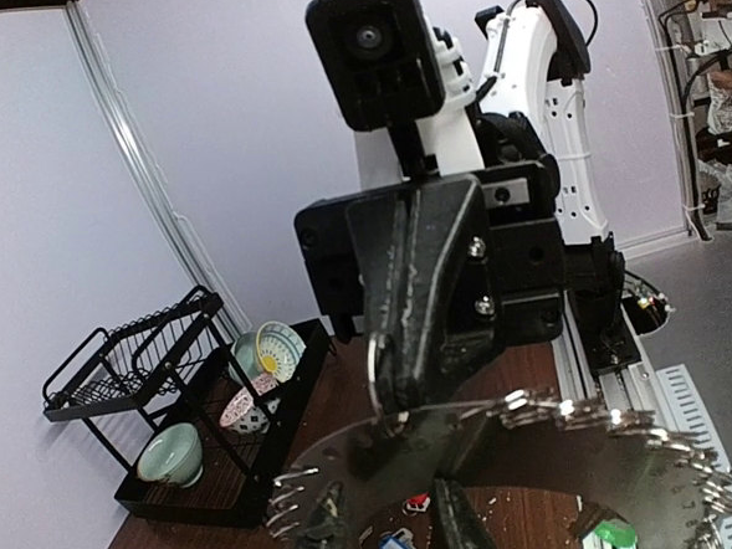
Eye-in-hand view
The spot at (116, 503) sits 56.4 cm from the camera.
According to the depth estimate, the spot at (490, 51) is 34.4 cm from the camera.
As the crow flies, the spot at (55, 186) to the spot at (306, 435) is 64.1 cm.
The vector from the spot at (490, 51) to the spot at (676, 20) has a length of 40.8 cm.
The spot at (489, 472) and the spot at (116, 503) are 75.1 cm apart.
